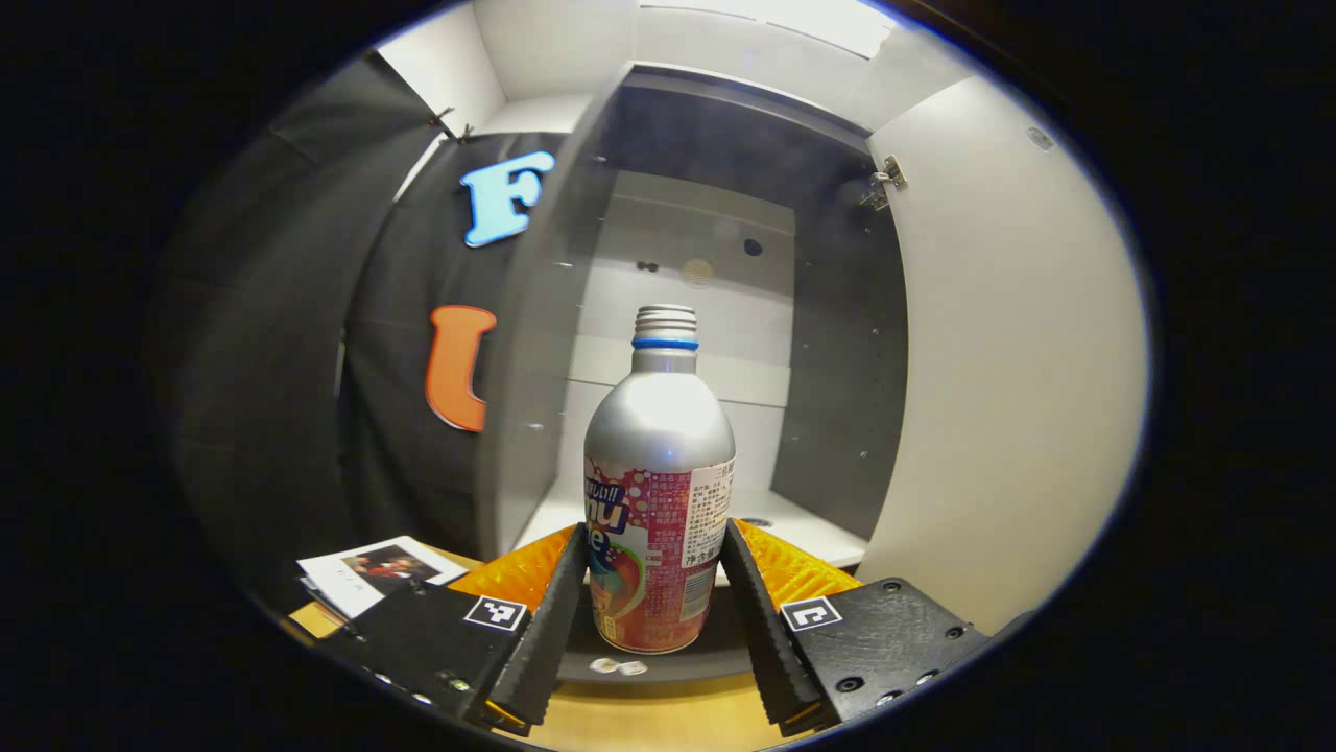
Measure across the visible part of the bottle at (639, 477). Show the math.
Real size: about 5.1 cm
Endpoints: (584, 476), (730, 481)
Size in pixels = sqrt((730 - 584)^2 + (481 - 476)^2) = 146 px
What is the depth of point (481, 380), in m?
0.634
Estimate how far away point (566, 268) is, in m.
0.323
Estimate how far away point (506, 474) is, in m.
0.222
